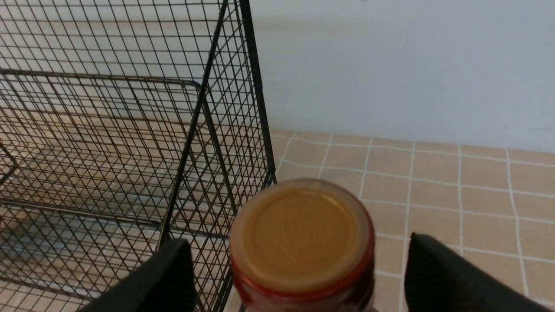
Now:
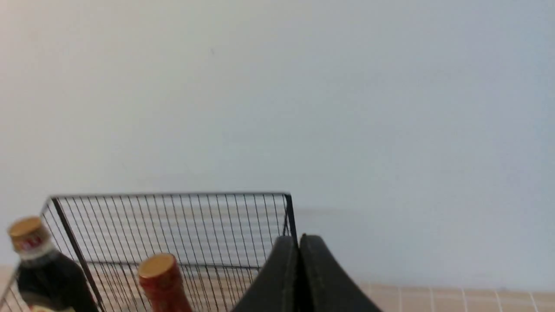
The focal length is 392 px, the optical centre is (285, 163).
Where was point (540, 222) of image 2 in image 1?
out of view
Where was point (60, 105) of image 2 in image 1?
out of view
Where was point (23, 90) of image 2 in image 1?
out of view
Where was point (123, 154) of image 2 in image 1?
out of view
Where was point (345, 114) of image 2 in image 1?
out of view
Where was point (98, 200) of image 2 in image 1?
out of view
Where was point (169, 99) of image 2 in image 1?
out of view
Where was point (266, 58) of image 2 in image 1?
out of view
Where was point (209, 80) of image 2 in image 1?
out of view
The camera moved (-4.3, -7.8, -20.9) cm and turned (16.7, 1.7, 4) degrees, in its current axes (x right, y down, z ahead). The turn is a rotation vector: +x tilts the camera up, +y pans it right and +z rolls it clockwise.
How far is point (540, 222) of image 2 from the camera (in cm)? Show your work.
In image 1: out of view, so can't triangulate
Estimated depth ≈ 52.9 cm
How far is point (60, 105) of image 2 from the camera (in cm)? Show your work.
In image 1: out of view, so can't triangulate
Estimated depth ≈ 60.2 cm
